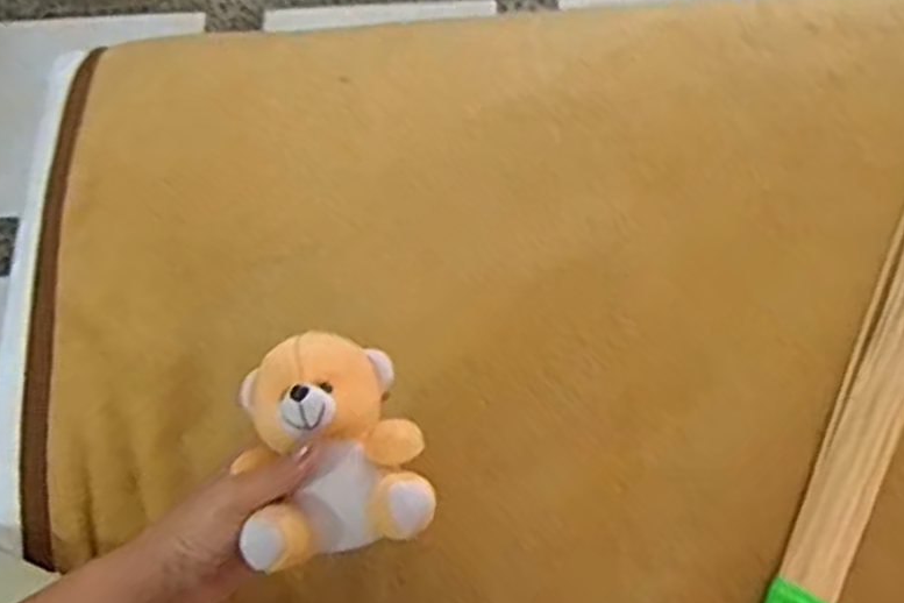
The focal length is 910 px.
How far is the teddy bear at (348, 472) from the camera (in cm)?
51.0
